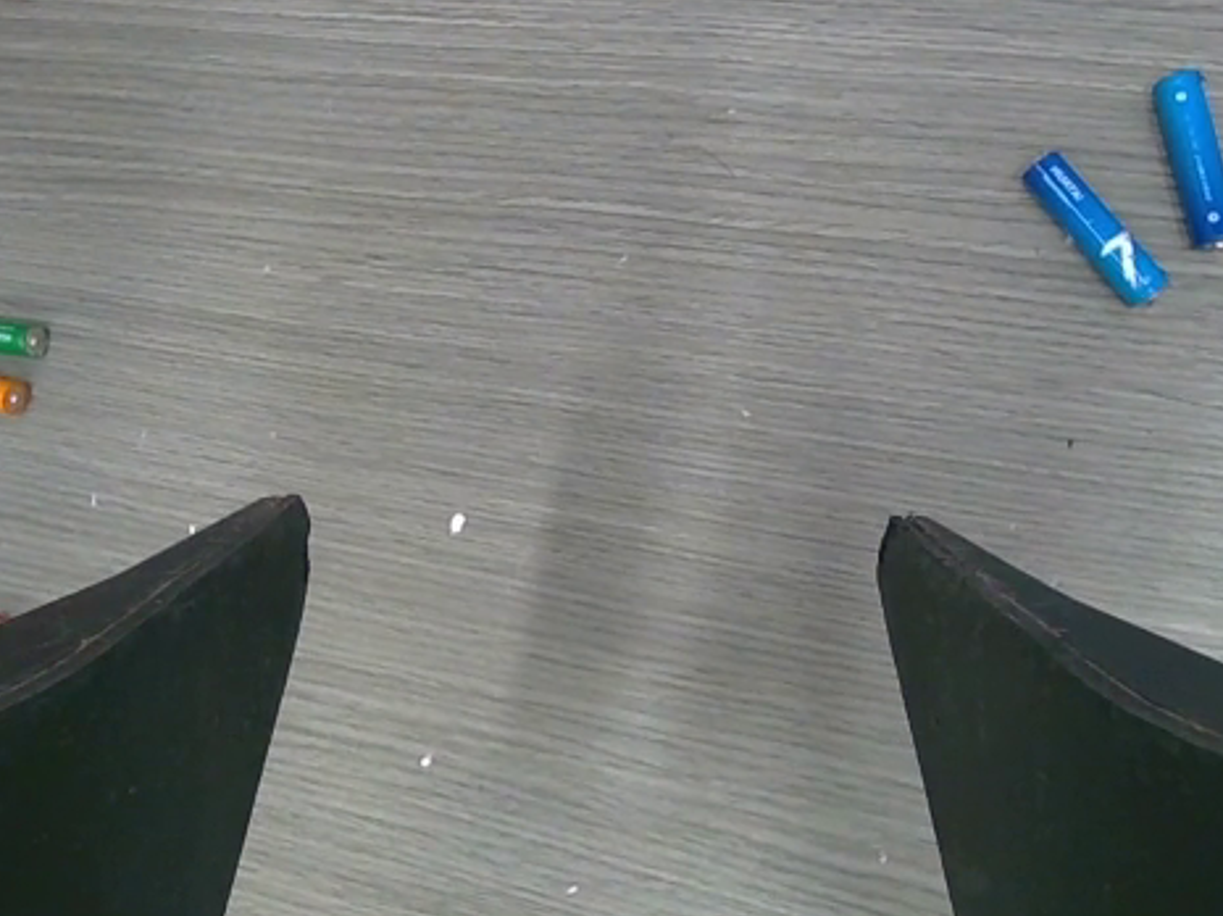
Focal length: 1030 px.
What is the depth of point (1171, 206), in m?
0.247
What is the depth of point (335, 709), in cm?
27.5
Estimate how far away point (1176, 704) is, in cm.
7.9
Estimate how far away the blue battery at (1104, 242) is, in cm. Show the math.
Real size: about 4.1 cm
Edge pixels: (1037, 165), (1153, 297)
Size in pixels = sqrt((1153 - 1037)^2 + (297 - 165)^2) = 176 px
Depth = focal length * real size / size in pixels = 1030 * 4.1 / 176 = 24.0 cm
